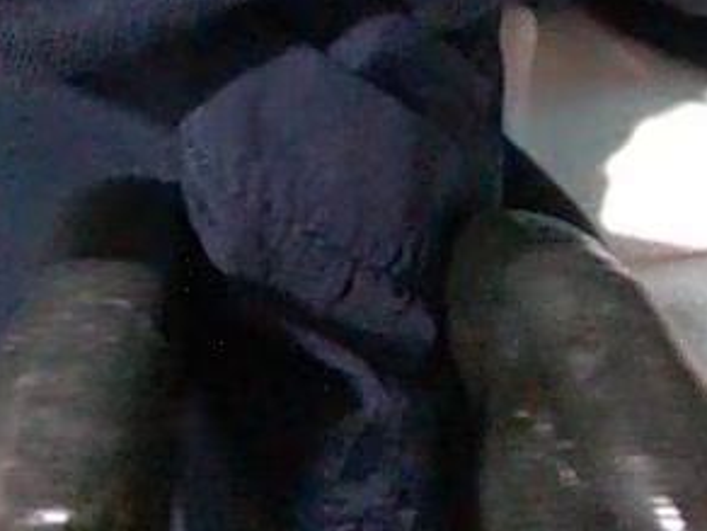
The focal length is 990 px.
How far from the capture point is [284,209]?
83 mm

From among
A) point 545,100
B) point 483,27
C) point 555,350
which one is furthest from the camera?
point 545,100

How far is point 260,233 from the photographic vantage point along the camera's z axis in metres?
0.083

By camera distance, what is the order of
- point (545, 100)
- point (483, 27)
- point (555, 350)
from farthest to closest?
1. point (545, 100)
2. point (483, 27)
3. point (555, 350)

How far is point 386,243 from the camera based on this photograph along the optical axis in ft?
0.278

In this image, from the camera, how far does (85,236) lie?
79 mm

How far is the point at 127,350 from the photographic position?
6.8 centimetres

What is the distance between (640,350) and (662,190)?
0.186 feet

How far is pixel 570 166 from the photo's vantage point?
0.122m

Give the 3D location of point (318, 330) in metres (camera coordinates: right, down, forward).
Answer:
(-0.003, 0.006, 0.086)

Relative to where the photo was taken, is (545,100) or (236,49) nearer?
(236,49)

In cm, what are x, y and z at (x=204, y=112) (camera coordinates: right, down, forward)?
(-1.3, -1.3, 8.4)

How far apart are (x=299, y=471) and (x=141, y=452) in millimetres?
28

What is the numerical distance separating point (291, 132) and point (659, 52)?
0.058m

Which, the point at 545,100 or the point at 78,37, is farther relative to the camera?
the point at 545,100

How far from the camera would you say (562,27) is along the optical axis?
0.123 m

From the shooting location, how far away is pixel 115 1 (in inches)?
3.15

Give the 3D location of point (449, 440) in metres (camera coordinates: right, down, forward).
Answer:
(0.008, 0.015, 0.087)

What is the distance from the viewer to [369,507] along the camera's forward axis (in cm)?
8.7

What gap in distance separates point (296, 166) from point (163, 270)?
0.048 feet

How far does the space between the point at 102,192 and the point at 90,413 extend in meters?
0.028
